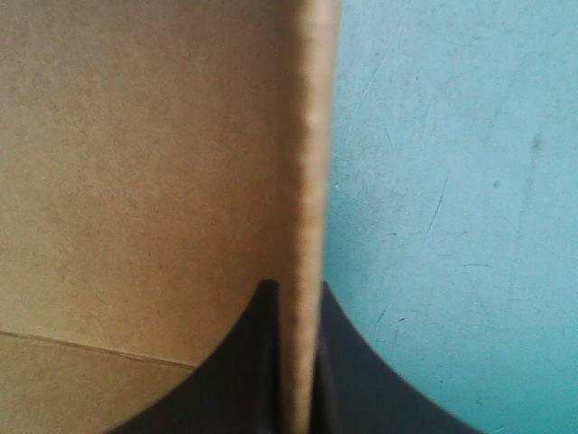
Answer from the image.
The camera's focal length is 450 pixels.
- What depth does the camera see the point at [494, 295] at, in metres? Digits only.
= 0.293
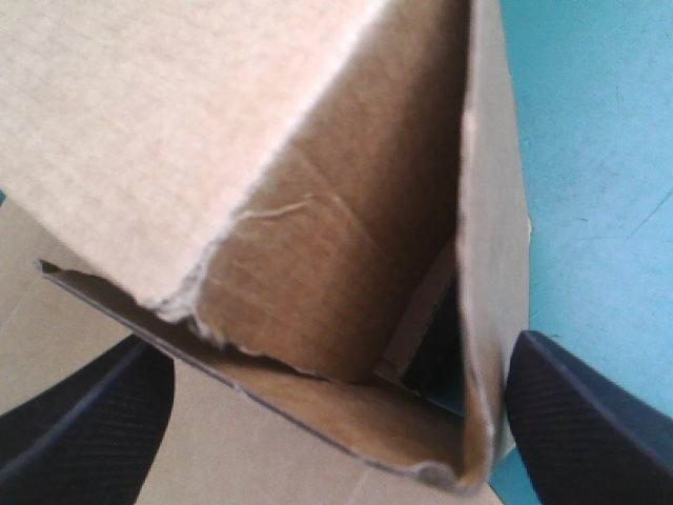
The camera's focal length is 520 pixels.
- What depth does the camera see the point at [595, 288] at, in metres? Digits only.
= 0.235
